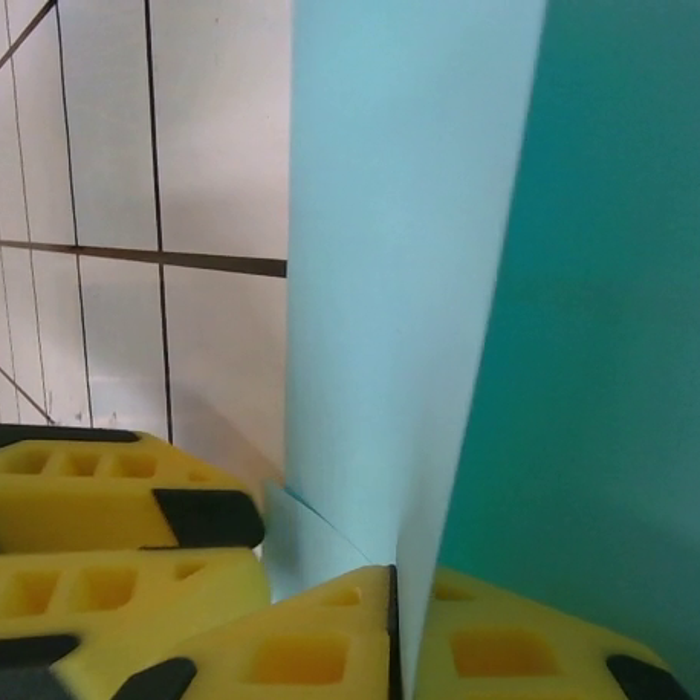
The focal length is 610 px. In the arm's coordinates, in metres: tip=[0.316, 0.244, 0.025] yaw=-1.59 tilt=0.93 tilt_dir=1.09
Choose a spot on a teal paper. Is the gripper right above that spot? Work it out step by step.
Teal paper: pixel (697, 152)
Going straight down, the gripper lands at: (464, 569)
Offset right in the picture ≈ 0.040 m
Offset up in the picture ≈ 0.059 m
Picture right, in the arm's axes = (cos(yaw), sin(yaw)) = (cos(-1.59), sin(-1.59)) = (-0.019, -1.000)
Picture up, in the arm's axes = (-sin(yaw), cos(yaw)) = (1.000, -0.019)
Move = offset right × picture right + offset up × picture up = 0.040 × (-0.019, -1.000) + 0.059 × (1.000, -0.019) = (0.058, -0.041) m
Goal = tip + move = (0.316, 0.244) + (0.058, -0.041) = (0.374, 0.203) m
Length of the move = √(0.058² + (-0.041)²) = 0.071 m
Lined up (within 0.02 m)? 0.071 ≥ 0.02, so no
